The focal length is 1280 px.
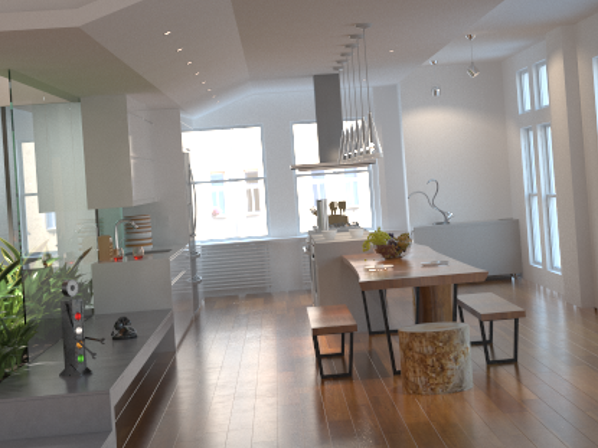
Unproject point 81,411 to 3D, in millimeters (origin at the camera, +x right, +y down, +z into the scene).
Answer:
(-1154, 995, 7036)

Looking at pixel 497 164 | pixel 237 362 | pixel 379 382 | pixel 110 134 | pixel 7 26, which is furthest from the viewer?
pixel 497 164

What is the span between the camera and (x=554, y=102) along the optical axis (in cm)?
1253

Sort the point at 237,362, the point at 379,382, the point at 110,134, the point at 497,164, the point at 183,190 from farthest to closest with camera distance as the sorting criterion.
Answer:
1. the point at 497,164
2. the point at 183,190
3. the point at 110,134
4. the point at 237,362
5. the point at 379,382

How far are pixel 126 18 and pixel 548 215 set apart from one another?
27.0 ft

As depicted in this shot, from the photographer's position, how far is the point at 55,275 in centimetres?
959

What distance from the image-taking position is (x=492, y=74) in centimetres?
1589

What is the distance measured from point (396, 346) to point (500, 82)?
6325 millimetres

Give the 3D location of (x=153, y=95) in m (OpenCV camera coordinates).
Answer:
(-1.31, -1.17, 11.70)

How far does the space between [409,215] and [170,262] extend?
5188 millimetres

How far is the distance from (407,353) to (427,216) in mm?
7817

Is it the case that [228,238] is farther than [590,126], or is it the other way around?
[228,238]

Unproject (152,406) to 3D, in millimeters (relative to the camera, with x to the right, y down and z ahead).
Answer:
(-955, 1194, 8592)

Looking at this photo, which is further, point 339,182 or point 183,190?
point 339,182

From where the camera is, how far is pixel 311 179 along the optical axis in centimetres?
1654

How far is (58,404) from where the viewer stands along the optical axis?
703 centimetres

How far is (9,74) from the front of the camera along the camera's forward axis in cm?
837

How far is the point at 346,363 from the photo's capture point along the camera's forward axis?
9780 mm

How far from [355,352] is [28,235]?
2980 millimetres

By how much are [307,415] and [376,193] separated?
8841mm

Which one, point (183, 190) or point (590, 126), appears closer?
point (590, 126)

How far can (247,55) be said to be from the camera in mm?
11129

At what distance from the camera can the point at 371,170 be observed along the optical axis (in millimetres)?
16521
